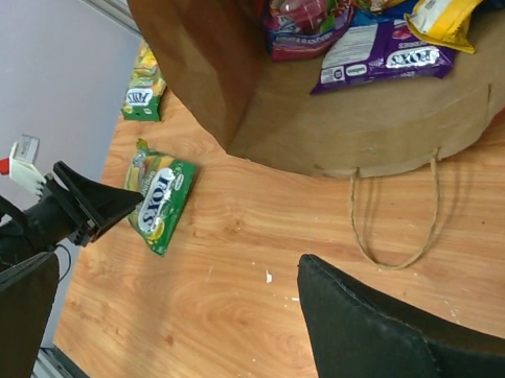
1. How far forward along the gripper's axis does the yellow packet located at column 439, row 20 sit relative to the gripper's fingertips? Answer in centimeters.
Estimated 23.9 centimeters.
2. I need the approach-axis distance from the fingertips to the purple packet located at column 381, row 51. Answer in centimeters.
The purple packet located at column 381, row 51 is 28.1 centimeters ahead.
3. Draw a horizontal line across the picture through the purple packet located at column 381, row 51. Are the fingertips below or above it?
The fingertips appear below the purple packet located at column 381, row 51 in the picture.
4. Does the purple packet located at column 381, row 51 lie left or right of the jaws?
Right.
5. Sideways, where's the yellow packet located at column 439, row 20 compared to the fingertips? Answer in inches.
It's 7.9 inches to the right.
